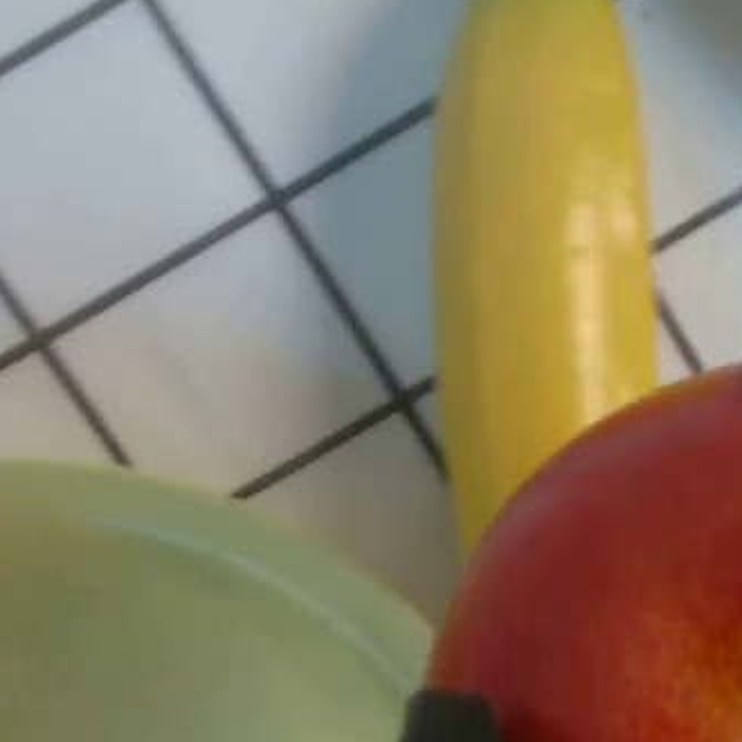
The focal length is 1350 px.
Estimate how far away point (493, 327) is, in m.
0.204
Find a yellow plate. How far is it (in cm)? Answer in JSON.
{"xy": [41, 729], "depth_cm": 25.7}
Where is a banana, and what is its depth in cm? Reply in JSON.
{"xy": [547, 333], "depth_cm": 20.2}
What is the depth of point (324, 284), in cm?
25.0
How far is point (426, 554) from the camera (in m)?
0.257
